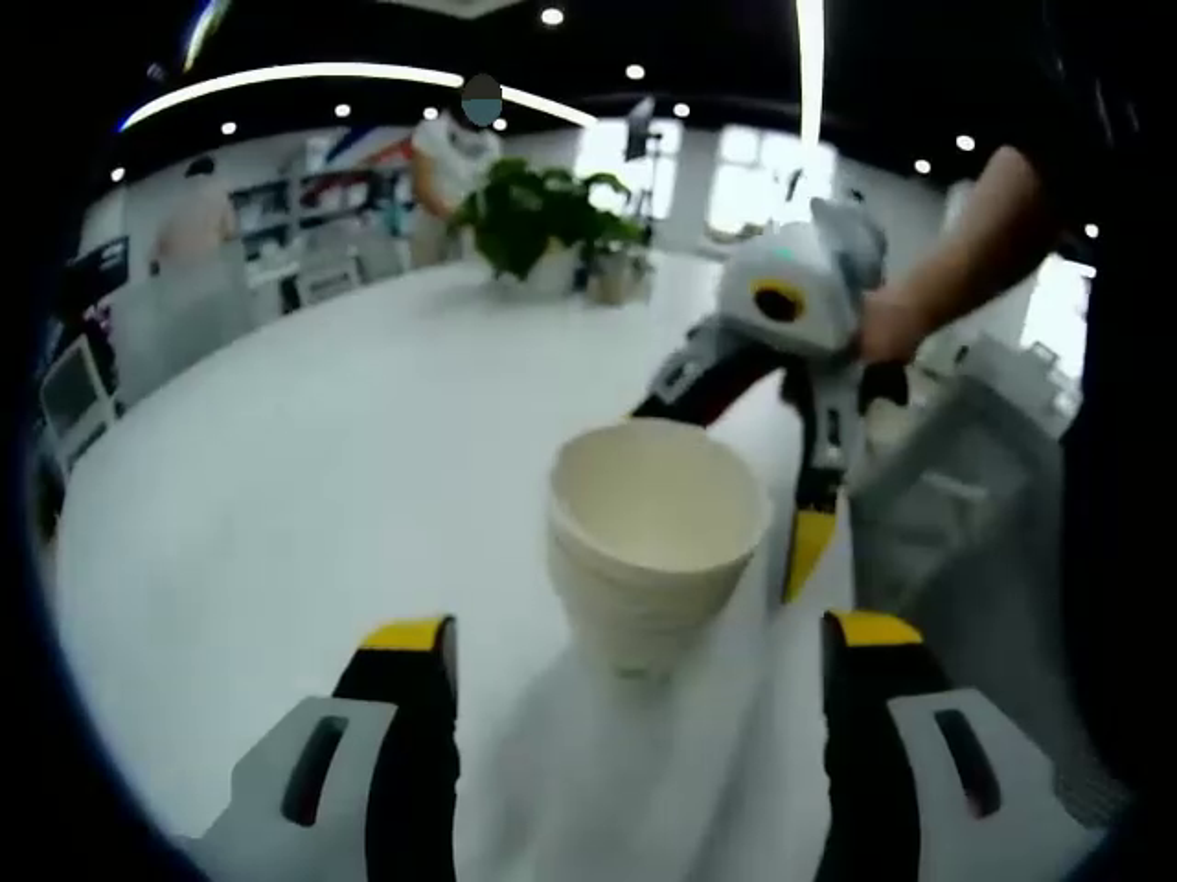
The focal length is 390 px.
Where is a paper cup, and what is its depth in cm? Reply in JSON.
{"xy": [659, 513], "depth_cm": 14.8}
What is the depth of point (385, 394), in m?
0.379
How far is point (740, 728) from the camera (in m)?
0.153
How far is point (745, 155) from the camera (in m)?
3.749
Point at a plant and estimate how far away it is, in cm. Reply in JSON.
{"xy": [525, 206], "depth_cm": 55.5}
